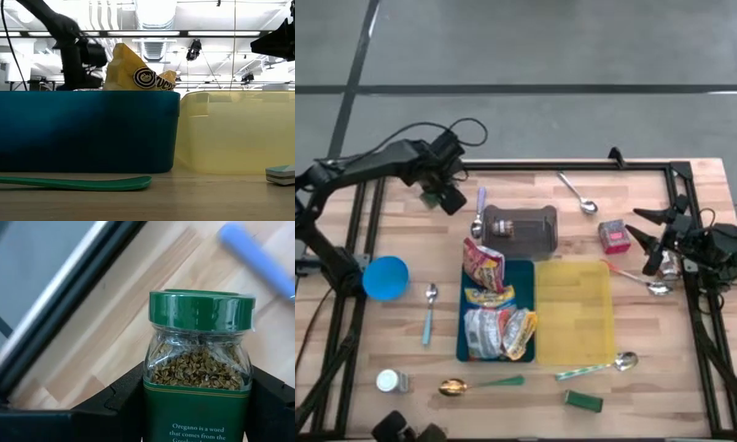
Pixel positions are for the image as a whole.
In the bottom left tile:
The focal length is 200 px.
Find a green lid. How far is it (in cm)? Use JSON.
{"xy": [201, 310], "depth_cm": 6.6}
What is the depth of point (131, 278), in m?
0.196
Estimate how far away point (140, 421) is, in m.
0.081
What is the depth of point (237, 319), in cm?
6.7
